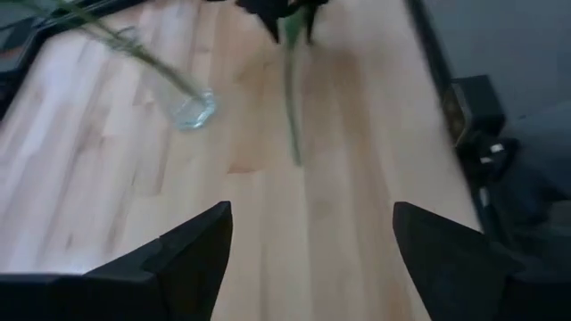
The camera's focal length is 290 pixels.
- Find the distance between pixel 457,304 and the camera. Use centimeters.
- 7.2 cm.
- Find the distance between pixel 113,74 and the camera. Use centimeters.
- 49.3 cm.
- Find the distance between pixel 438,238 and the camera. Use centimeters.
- 7.9 cm.
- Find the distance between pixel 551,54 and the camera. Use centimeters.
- 27.2 cm.
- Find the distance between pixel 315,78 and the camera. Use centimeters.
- 35.1 cm.
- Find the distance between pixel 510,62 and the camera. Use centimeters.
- 28.0 cm.
